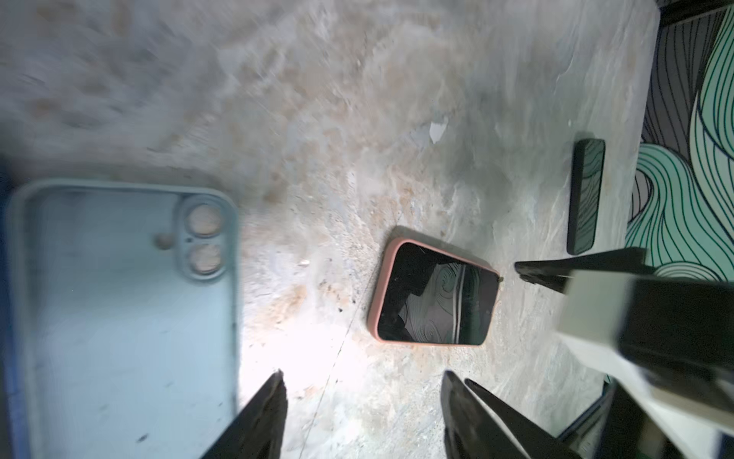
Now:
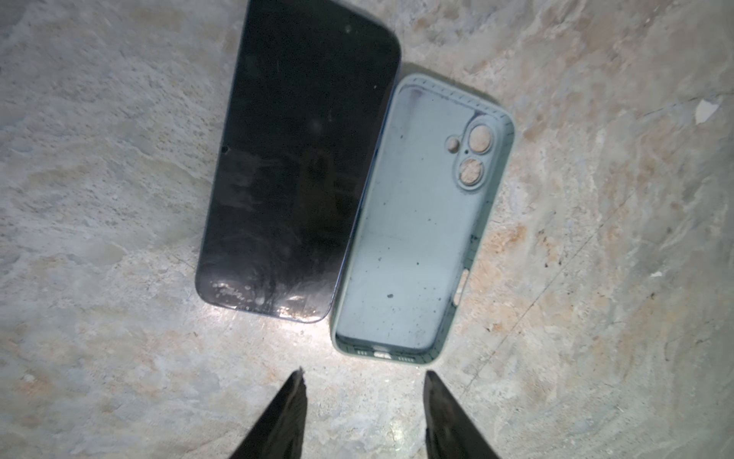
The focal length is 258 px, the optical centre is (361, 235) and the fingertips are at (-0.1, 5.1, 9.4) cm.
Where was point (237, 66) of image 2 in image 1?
out of view
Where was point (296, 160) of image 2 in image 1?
out of view
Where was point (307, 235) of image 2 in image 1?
out of view
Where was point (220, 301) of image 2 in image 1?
out of view
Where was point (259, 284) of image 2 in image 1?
out of view
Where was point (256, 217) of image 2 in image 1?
out of view
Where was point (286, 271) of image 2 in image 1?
out of view
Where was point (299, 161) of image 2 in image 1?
out of view
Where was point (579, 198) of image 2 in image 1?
[351, 238]
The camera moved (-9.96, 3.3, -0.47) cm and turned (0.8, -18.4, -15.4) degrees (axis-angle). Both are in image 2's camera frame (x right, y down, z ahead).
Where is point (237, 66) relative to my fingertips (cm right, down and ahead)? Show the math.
In image 1: out of view, so can't triangulate
Estimated depth ≈ 11.5 cm
Right of the camera ≈ -5.6 cm
Down from the camera ≈ -7.1 cm
From the fingertips = (right, down, depth) - fingertips = (-5.6, -7.1, 11.5) - (-0.1, 5.1, 9.4) = (-5.5, -12.2, 2.1) cm
Between the fingers? no
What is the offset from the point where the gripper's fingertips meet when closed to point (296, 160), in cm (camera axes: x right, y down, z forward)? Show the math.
In image 1: out of view, so can't triangulate
Estimated depth ≈ 12.9 cm
Right of the camera ≈ -3.3 cm
Down from the camera ≈ -3.5 cm
From the fingertips = (right, down, depth) - fingertips = (-3.3, -3.5, 12.9) - (-0.1, 5.1, 9.4) = (-3.2, -8.6, 3.5) cm
Between the fingers? no
